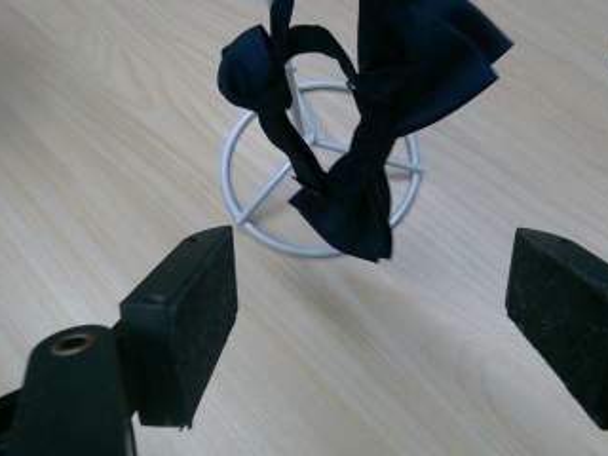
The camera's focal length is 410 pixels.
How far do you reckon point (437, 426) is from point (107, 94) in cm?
Point (437, 426) and point (107, 94) sit about 33.1 cm from each other.

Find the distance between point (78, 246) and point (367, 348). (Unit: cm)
The distance from point (78, 246) to point (367, 348) is 20.0 cm.

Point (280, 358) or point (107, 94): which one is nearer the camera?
Of point (280, 358) and point (107, 94), the shallower in depth is point (280, 358).

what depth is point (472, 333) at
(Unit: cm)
The estimated depth of point (472, 333) from the camera is 23.2 cm.

